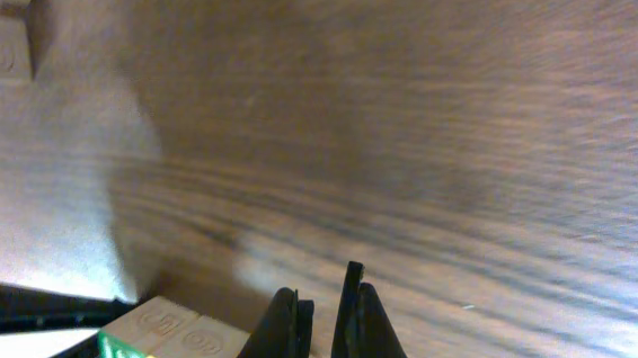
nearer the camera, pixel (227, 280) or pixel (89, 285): pixel (227, 280)
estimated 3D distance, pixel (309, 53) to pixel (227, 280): 9.8 centimetres
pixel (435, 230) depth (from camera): 11.0 centimetres
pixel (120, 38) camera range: 15.4 centimetres
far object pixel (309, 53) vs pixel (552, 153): pixel (309, 53)
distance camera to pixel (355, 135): 11.6 centimetres
